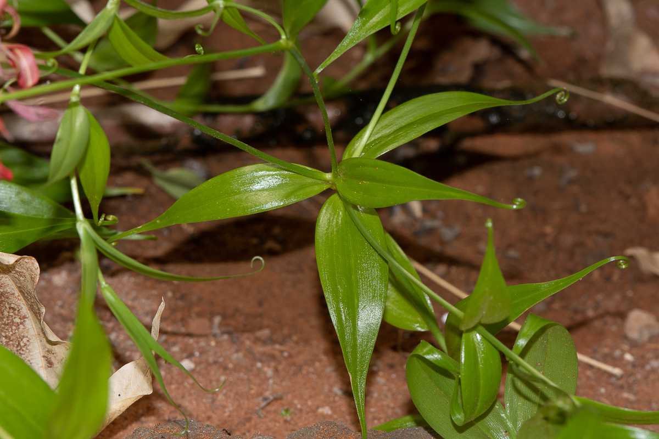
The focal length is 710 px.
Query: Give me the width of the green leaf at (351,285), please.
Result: The width of the green leaf at (351,285) is 24 mm.
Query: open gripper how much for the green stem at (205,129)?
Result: Measured across, the green stem at (205,129) comes to 2 mm.
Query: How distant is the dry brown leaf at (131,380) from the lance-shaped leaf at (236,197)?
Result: The real-world distance between the lance-shaped leaf at (236,197) and the dry brown leaf at (131,380) is approximately 81 mm.
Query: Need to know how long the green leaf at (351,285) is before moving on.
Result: The actual length of the green leaf at (351,285) is close to 94 mm.
